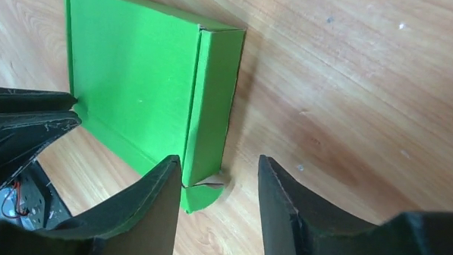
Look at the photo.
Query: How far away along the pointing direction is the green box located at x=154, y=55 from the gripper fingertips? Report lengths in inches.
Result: Still 1.9 inches.
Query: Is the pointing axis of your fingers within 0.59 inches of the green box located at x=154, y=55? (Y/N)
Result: N
